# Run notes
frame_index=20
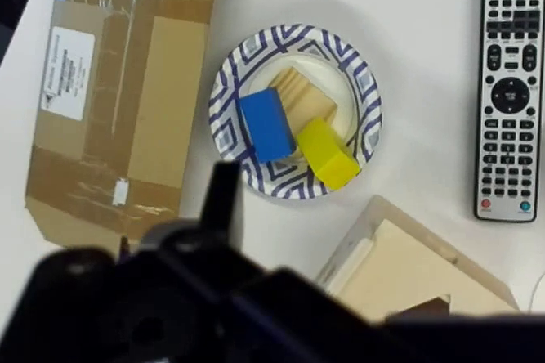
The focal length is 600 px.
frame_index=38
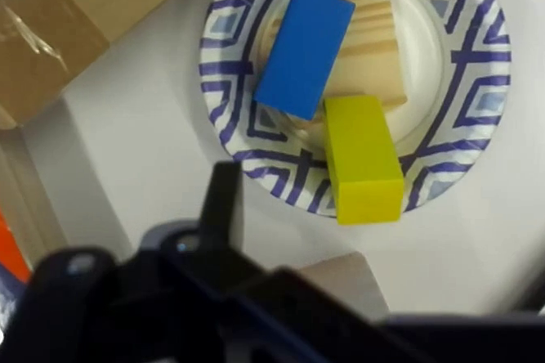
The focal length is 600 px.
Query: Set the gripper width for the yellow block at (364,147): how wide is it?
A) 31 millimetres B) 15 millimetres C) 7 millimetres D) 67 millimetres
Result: A
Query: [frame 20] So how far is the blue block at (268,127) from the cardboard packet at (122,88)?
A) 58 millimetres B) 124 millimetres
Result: B
